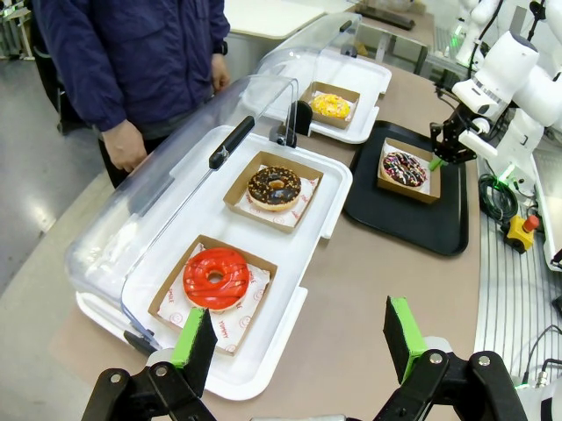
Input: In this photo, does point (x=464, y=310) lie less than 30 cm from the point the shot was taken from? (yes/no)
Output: No.
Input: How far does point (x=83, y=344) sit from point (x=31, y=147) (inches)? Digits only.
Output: 91.8
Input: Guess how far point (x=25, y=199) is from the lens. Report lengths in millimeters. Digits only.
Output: 1550
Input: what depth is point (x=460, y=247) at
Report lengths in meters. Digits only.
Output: 0.531
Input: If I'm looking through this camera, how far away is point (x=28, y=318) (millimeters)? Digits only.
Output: 1103
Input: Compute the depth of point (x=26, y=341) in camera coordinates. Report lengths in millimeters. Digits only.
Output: 1034
